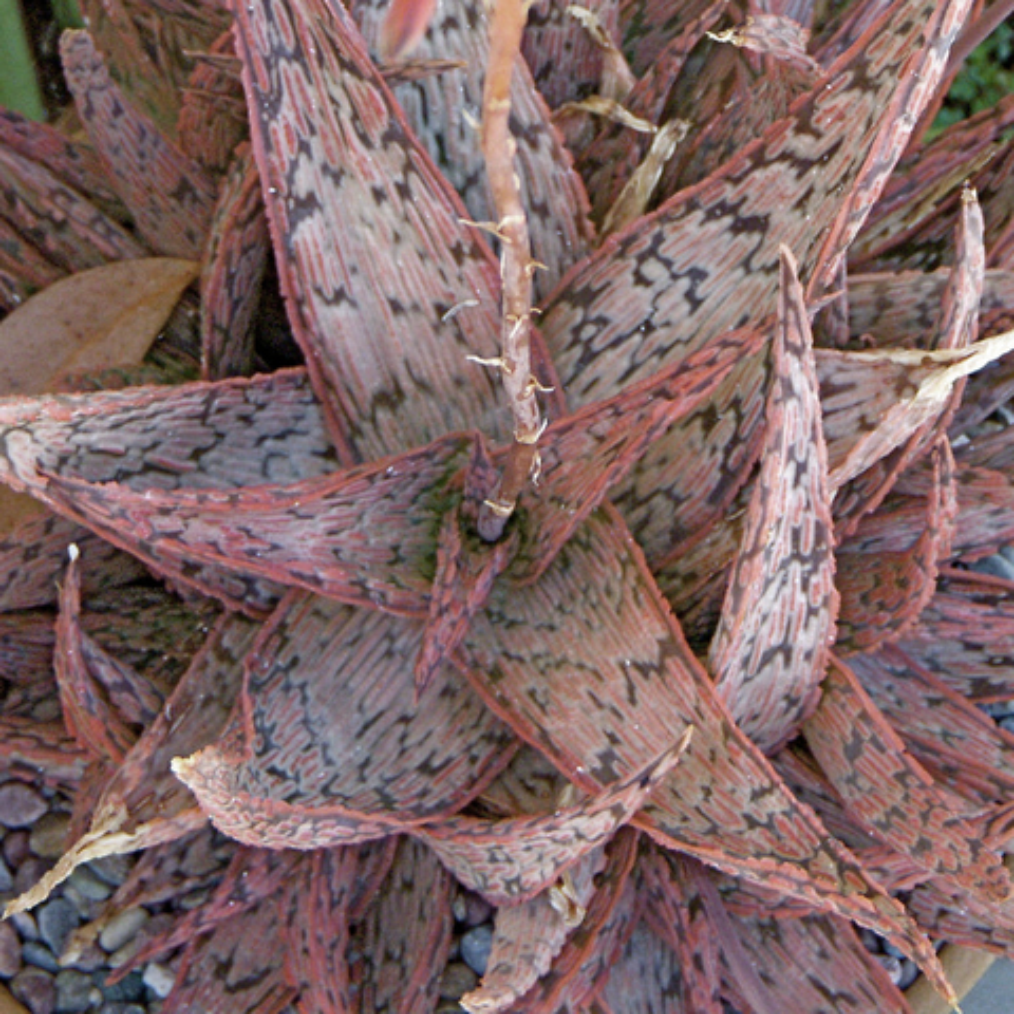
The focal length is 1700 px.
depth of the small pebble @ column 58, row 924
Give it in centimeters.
36.3 centimeters
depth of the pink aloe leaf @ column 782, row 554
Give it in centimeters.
29.6 centimeters
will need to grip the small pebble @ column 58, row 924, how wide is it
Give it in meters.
0.009 meters
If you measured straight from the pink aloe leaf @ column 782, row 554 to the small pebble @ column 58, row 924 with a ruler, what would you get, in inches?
7.0 inches
